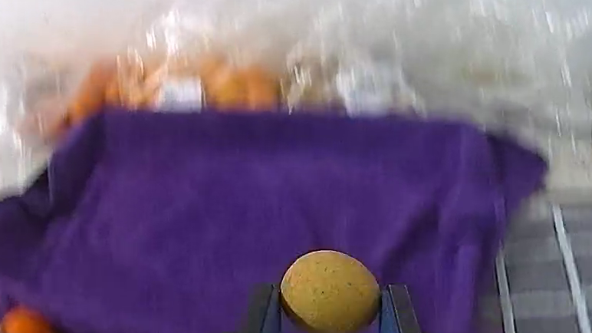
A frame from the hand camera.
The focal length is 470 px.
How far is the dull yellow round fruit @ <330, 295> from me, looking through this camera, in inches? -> It's roughly 4.4 in from the lens.
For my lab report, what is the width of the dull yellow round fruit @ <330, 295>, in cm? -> My estimate is 2.4 cm.
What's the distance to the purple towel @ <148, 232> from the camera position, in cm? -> 30.9 cm or so.
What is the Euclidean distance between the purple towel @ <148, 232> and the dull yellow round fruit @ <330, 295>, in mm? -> I'd say 235 mm.
